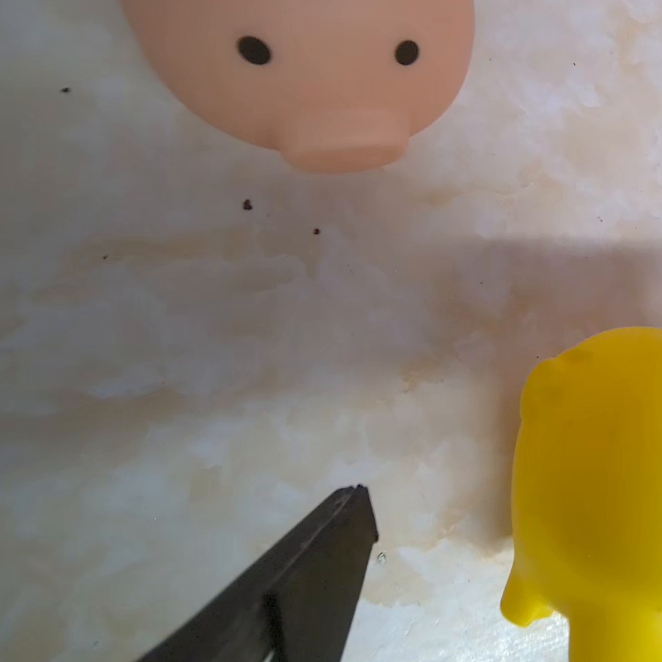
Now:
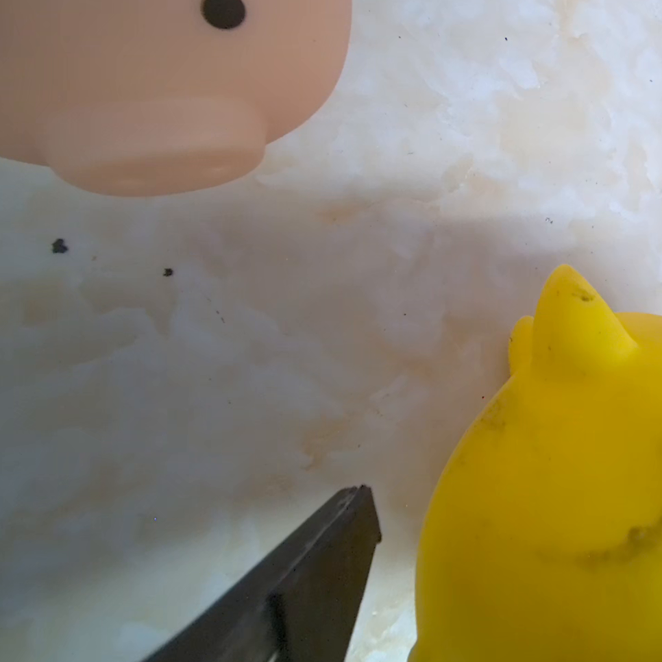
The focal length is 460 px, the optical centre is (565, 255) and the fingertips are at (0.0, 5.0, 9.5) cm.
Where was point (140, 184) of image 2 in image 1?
[326, 165]
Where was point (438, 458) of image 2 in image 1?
[500, 400]
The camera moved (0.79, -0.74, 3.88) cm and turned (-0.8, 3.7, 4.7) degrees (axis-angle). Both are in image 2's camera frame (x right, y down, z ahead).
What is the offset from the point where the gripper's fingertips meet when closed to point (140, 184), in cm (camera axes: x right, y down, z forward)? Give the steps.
Same point in image 1: (326, 165)
Lens distortion: small
Corrected for the turn = (326, 165) rotated by (0.8, -3.7, -4.7) degrees = (279, 177)
Parallax in x = 279 − 140 = 139 px
Pixels from centre = 279 − 565 = -286 px
Depth = (focal length × move right − pixels from centre × move ahead) ÷ parallax = (460 × 0.79 − (-286) × 3.88) ÷ 139 = (363.4 − (-1109.68)) ÷ 139 = 1473.08 ÷ 139 = 10.6 cm
Right of the camera = (x − centre x) × depth ÷ focal length = (140 − 565) × 10.6 ÷ 460 = -9.8 cm
Down from the camera = (y − centre y) × depth ÷ focal length = (184 − 255) × 10.6 ÷ 460 = -1.6 cm
From the fingertips = (right, down, depth) − fingertips = (-9.8, -1.6, 10.6) − (0.0, 5.0, 9.5) = (-9.8, -6.6, 1.1) cm
Between the fingers? no
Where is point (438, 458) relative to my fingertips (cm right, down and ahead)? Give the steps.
Same point in image 1: (500, 400)
Lens distortion: small
Corrected for the turn = (500, 400) rotated by (0.8, -3.7, -4.7) degrees = (482, 401)
Parallax in y = 401 − 458 = -57 px
Pixels from centre = 401 − 255 = 146 px
Depth = (focal length × move down − pixels from centre × move ahead) ÷ parallax = (460 × (-0.74) − 146 × 3.88) ÷ (-57) = (-340.4 − 566.48) ÷ (-57) = -906.88 ÷ (-57) = 15.9 cm
Right of the camera ≈ -4.4 cm
Down from the camera ≈ 6.6 cm
From the fingertips = (right, down, depth) − fingertips = (-4.4, 6.6, 15.9) − (0.0, 5.0, 9.5) = (-4.4, 1.6, 6.4) cm
Between the fingers? no
